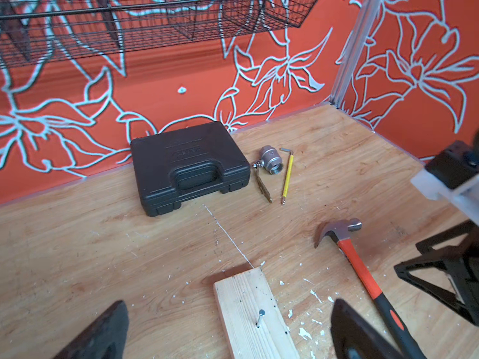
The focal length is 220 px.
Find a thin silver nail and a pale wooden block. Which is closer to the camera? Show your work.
Thin silver nail: pixel (261, 315), depth: about 26.0 cm
Pale wooden block: pixel (258, 338), depth: about 28.7 cm
Compare the depths: 26.0 < 28.7
Closer to the camera: thin silver nail
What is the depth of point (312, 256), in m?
0.407
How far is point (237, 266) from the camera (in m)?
0.389
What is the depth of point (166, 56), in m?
0.439
